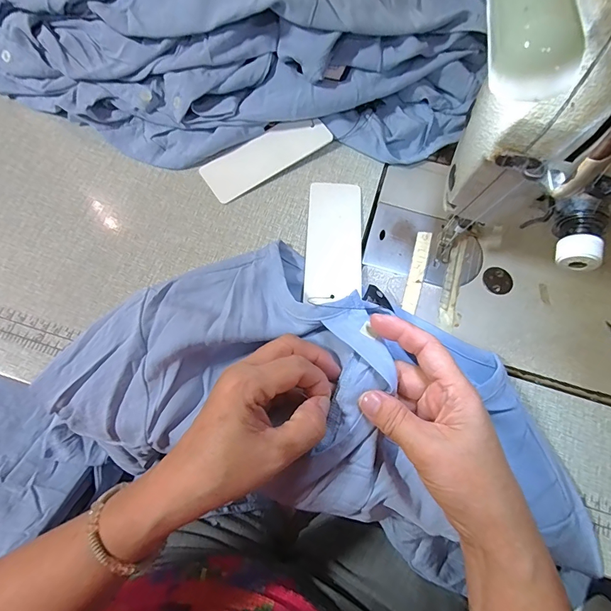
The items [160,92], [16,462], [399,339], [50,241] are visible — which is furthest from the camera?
[16,462]

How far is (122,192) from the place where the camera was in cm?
33.8

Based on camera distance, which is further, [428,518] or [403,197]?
[403,197]

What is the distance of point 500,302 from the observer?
31.6 cm

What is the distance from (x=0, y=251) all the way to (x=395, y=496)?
360 mm

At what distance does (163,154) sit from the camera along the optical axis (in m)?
0.349

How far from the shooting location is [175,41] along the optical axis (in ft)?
1.129

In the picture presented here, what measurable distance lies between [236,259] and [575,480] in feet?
0.968

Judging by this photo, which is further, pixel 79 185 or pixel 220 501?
pixel 79 185

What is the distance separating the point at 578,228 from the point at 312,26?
0.258m

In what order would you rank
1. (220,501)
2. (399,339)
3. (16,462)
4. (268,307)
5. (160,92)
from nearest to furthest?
(220,501)
(399,339)
(268,307)
(160,92)
(16,462)

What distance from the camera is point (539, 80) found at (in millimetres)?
106

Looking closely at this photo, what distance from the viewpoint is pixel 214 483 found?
0.697 ft

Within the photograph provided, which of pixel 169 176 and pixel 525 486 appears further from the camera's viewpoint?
pixel 169 176

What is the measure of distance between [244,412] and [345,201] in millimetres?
207

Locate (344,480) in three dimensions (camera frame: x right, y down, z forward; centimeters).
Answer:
(2.6, 11.8, 25.9)

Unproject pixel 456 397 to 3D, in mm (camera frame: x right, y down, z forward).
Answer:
(88, 54, 226)

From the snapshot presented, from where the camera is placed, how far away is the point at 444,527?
25.8cm

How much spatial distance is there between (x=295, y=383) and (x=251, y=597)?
0.237 m

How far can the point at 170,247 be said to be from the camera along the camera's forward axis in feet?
1.055

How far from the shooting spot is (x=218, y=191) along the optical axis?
33.9cm

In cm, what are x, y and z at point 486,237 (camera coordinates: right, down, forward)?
(15.7, -5.9, 33.4)

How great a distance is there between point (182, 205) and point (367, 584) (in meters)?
0.401
